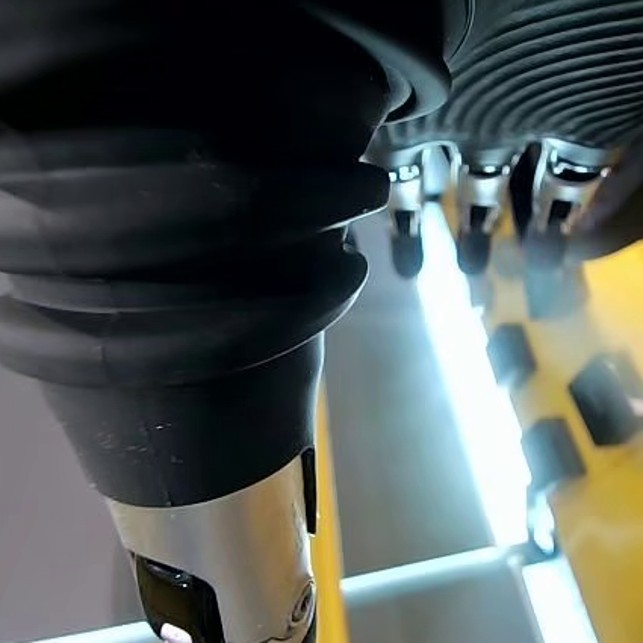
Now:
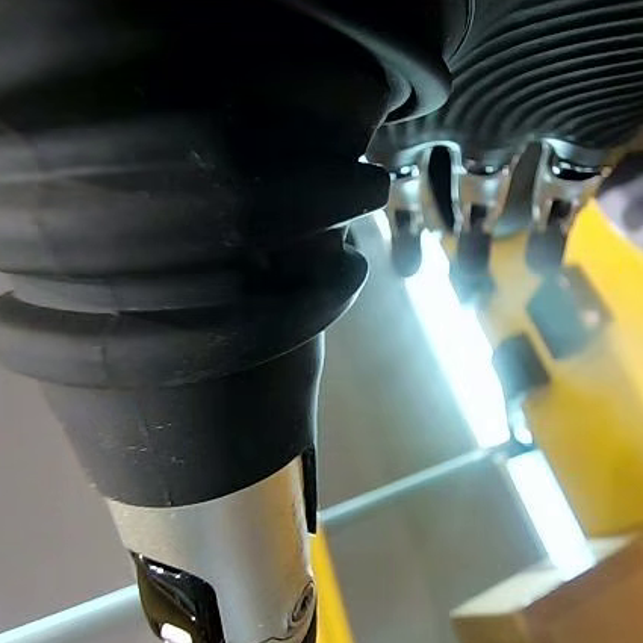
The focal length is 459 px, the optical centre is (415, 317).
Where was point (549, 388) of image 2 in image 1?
[584, 482]
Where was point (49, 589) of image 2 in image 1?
[7, 619]
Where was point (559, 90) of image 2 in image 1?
on the gripper
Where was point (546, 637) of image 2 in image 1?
out of view
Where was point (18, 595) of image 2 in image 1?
out of view
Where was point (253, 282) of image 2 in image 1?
on the gripper
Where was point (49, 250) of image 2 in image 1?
on the gripper
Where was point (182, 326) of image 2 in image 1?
on the gripper
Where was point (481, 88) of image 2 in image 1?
on the gripper
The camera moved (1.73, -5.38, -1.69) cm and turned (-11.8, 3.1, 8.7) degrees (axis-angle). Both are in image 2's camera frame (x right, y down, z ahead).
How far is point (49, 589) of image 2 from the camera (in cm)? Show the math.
Match in image 1: (7, 619)
Lens distortion: too large to triangulate
Estimated depth ≈ 88.2 cm
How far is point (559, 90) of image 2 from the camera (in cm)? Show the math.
Match in image 1: it moves with the camera, so can't triangulate
Estimated depth ≈ 9.6 cm
